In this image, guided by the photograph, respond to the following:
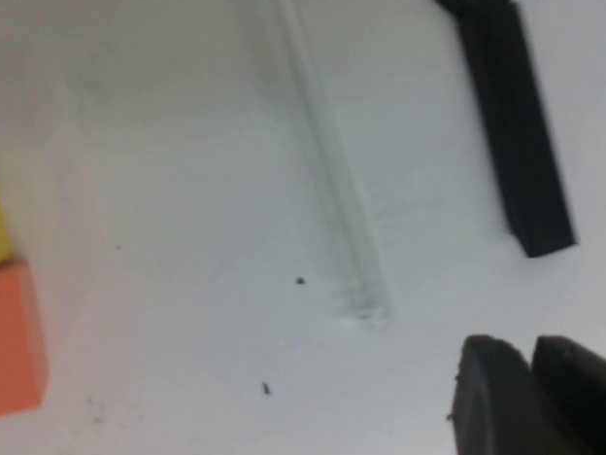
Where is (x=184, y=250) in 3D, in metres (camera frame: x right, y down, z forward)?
(-0.042, 0.008, 0.206)

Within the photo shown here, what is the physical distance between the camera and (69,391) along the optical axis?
0.20 meters

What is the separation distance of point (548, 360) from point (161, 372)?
13.7cm

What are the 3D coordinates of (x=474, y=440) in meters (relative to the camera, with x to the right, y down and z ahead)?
(0.029, 0.036, 0.099)

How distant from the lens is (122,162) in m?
0.20

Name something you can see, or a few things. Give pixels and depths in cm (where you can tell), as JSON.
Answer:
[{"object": "orange block", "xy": [10, 339], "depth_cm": 16.8}, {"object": "clear test tube", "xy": [332, 170]}]

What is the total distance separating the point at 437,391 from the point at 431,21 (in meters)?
0.14

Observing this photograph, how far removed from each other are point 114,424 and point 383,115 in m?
0.15

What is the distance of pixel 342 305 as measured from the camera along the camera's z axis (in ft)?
0.72

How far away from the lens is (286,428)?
0.709 feet

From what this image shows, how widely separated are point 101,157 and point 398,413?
14.4 cm

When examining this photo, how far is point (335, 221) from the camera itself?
21.9 cm

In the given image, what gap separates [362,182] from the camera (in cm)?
22.2

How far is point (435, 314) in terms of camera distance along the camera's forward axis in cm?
22.9

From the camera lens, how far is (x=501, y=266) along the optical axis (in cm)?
23.6
